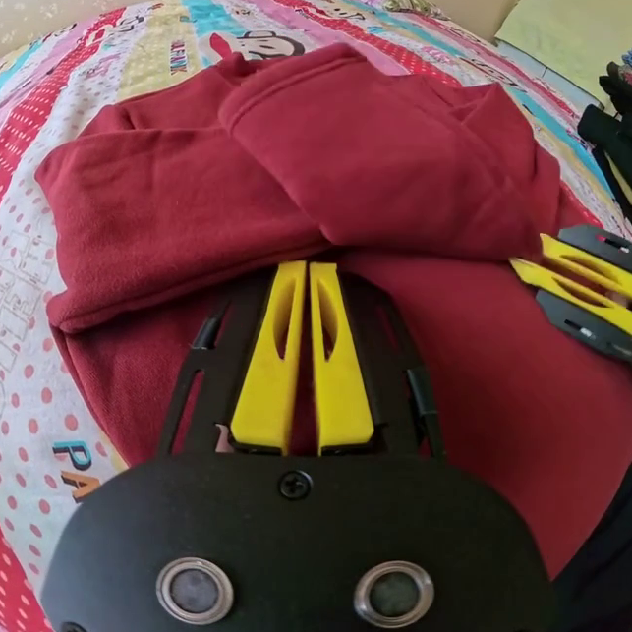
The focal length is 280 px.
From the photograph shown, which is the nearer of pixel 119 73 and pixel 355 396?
pixel 355 396

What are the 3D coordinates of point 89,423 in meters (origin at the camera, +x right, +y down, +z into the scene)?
(-0.123, 0.065, 0.118)

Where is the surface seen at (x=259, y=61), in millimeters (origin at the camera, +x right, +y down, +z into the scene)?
(-82, -370, 292)

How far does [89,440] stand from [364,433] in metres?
0.15

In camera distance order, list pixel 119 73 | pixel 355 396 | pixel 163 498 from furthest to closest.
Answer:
pixel 119 73 → pixel 355 396 → pixel 163 498

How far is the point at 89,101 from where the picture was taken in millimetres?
220

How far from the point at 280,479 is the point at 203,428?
0.03 meters

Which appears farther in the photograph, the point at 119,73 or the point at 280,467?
the point at 119,73

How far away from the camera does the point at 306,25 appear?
19.07 inches

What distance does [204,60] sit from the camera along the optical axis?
0.29 metres

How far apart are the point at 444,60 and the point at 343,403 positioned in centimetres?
81.9

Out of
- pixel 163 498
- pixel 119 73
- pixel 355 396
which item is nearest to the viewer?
pixel 163 498

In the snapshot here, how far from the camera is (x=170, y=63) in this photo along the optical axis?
0.905 feet

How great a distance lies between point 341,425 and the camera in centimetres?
7.1

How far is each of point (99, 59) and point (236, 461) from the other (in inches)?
26.89

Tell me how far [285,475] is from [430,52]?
876 millimetres

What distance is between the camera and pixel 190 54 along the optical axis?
11.53 inches

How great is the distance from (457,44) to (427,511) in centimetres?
127.1

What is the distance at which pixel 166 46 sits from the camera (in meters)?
0.31

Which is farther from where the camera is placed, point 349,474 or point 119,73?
point 119,73

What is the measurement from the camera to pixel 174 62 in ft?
0.91

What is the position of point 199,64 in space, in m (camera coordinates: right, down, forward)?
(-0.177, -0.369, 0.281)

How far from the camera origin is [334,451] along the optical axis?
6.7 cm
